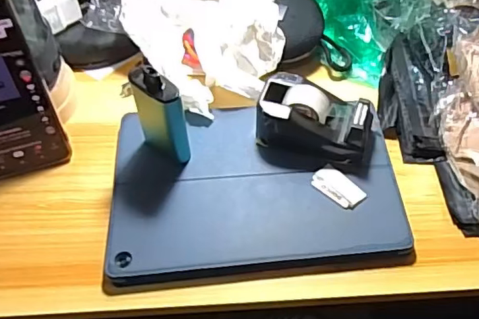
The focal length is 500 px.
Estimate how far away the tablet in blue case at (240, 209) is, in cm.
43.4
